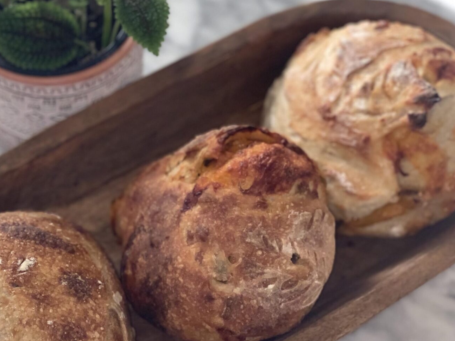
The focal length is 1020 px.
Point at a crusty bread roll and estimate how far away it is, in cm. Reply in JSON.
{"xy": [226, 238], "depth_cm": 52.4}
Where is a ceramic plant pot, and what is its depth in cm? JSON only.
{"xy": [40, 89], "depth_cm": 59.0}
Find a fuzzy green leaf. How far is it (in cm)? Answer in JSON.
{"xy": [33, 35], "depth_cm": 58.6}
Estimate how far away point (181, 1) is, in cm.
76.3
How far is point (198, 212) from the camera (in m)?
0.53
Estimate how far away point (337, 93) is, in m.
0.58
